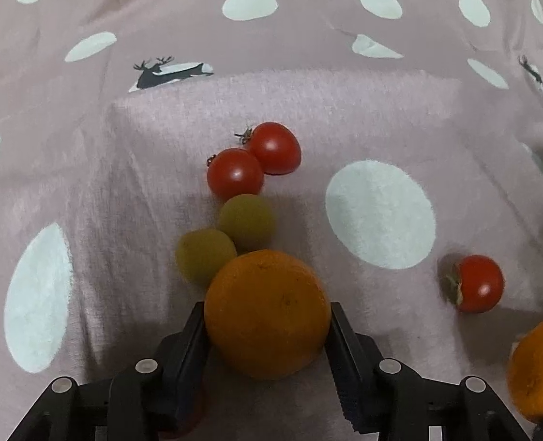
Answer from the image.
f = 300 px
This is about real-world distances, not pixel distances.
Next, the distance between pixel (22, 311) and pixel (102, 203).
roughly 69mm
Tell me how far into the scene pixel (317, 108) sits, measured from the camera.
178mm from the camera.
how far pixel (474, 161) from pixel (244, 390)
My estimate is 197mm.
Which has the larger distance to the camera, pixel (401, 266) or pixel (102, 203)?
Pixel (401, 266).
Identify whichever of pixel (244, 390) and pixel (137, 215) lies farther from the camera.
I'd go with pixel (137, 215).
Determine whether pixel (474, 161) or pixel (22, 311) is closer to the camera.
Pixel (22, 311), it seems.
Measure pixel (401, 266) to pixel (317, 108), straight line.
108mm or so.
